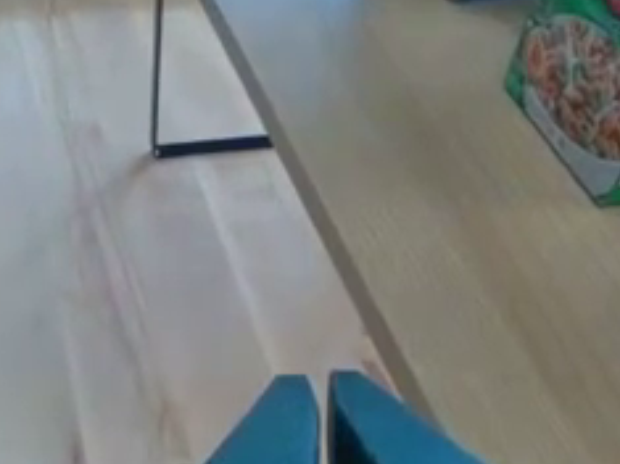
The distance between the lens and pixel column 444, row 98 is 31.5 centimetres.
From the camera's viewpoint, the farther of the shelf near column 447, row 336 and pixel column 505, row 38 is pixel column 505, row 38.
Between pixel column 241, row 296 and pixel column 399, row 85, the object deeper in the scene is pixel column 241, row 296.
